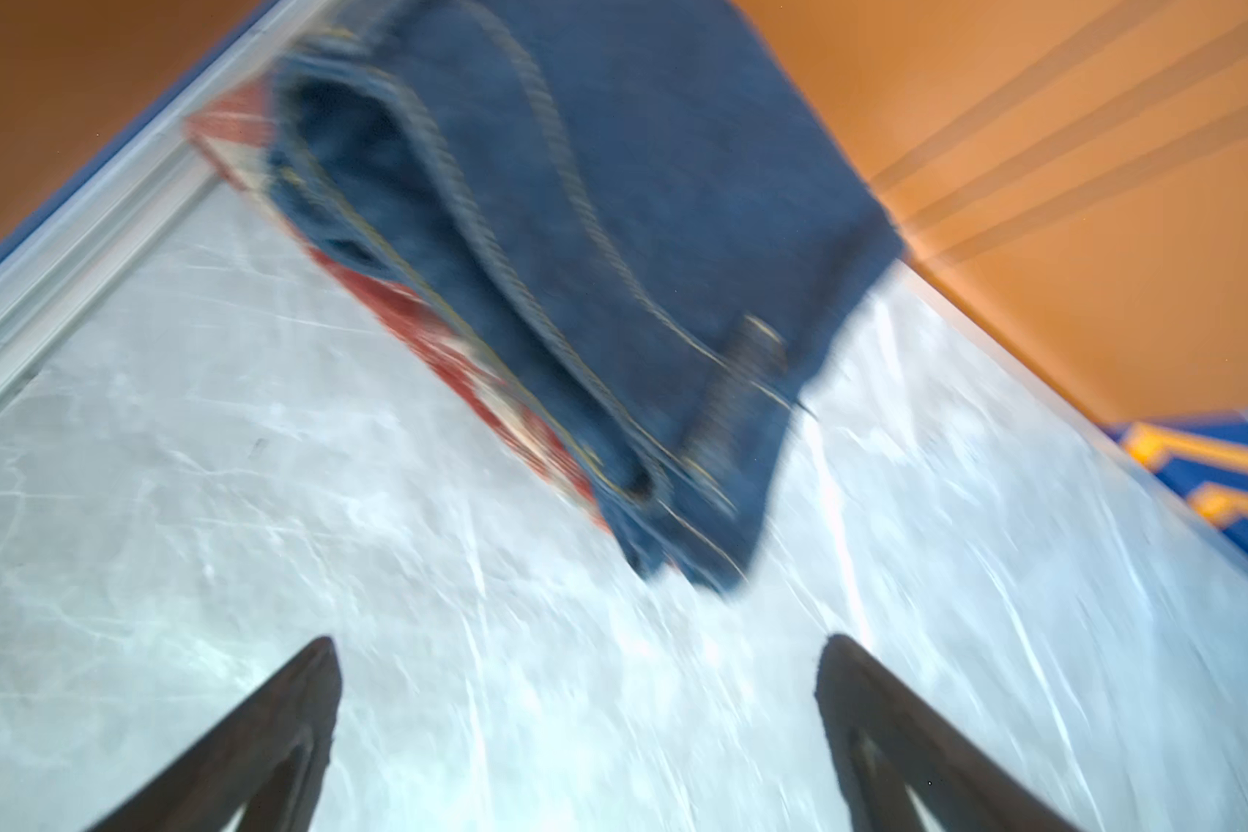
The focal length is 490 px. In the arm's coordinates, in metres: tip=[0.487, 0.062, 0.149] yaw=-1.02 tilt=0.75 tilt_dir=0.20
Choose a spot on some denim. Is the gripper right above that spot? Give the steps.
Denim: pixel (554, 149)
Where the gripper would land: (487, 579)
Offset right in the picture ≈ -0.003 m
Offset up in the picture ≈ 0.116 m
Picture right, in the arm's axes = (cos(yaw), sin(yaw)) = (cos(-1.02), sin(-1.02)) = (0.523, -0.852)
Picture up, in the arm's axes = (-sin(yaw), cos(yaw)) = (0.852, 0.523)
Move = offset right × picture right + offset up × picture up = -0.003 × (0.523, -0.852) + 0.116 × (0.852, 0.523) = (0.097, 0.063) m
Target = tip + move = (0.487, 0.062) + (0.097, 0.063) = (0.584, 0.125) m
Length of the move = √(0.097² + 0.063²) = 0.116 m
Lined up (within 0.02 m)? 0.116 ≥ 0.02, so no
